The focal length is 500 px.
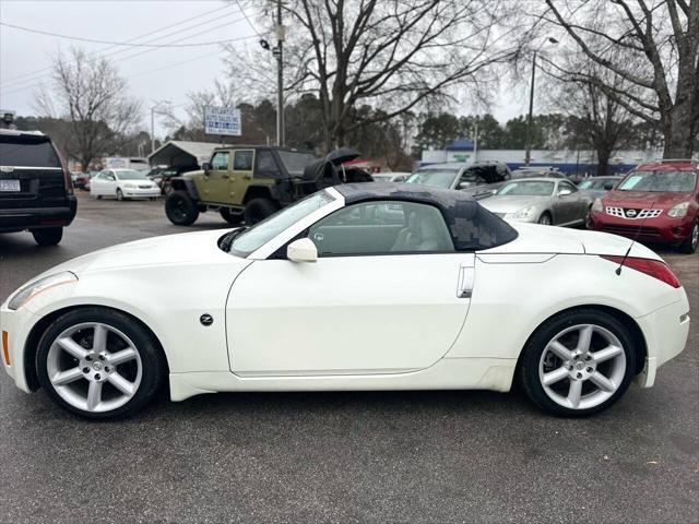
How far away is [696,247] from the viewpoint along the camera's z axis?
31.5 ft

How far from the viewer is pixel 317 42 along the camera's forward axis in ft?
74.4

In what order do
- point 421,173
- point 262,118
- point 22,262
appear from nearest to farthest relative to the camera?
point 22,262 → point 421,173 → point 262,118

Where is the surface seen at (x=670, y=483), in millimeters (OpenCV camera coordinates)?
(1576, 1087, 2445)

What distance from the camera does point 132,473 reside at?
249 centimetres

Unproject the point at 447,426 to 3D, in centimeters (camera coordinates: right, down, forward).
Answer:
(58, 98, 296)

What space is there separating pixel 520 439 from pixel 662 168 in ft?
30.8

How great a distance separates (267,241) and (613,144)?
39830 mm

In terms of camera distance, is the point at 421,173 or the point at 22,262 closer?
the point at 22,262

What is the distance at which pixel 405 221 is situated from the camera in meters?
3.16

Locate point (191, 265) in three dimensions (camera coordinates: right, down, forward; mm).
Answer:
(-924, 22, 2912)

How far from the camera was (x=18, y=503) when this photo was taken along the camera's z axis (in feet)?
7.30

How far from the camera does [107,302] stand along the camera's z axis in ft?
9.21

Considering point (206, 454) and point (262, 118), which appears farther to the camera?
point (262, 118)

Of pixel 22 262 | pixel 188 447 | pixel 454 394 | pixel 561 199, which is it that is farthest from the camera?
pixel 561 199

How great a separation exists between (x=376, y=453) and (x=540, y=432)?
990mm

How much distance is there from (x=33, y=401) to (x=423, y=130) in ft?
97.4

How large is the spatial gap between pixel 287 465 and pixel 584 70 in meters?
23.6

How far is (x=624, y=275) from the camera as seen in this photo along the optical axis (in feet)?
9.93

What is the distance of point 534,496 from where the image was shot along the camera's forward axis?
2352 mm

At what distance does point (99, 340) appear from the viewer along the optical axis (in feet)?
9.43

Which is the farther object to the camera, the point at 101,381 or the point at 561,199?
the point at 561,199

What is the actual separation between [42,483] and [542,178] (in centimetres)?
1069
